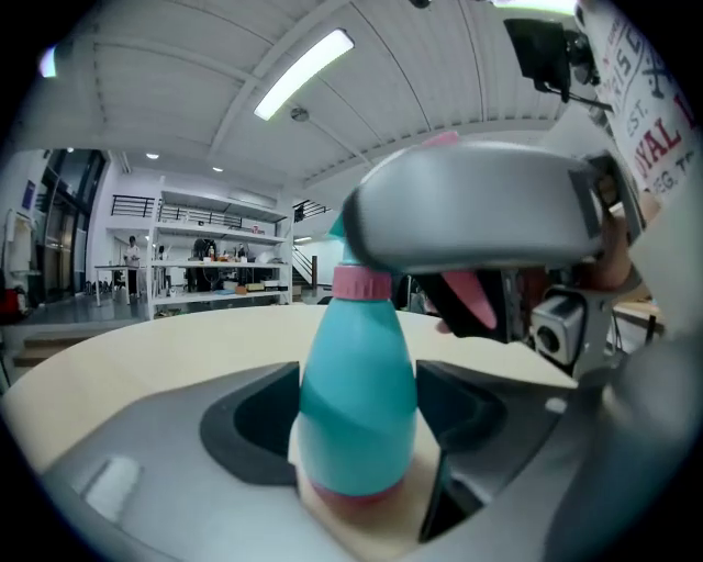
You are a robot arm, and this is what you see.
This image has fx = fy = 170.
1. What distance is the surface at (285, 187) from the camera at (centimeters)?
292.0 cm
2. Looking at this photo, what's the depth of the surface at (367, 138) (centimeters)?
200.8 cm
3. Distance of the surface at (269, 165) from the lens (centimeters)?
251.3 cm
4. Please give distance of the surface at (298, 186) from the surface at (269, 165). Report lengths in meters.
0.746 m
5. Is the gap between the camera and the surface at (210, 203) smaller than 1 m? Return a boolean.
false
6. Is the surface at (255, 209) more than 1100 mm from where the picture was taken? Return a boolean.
true
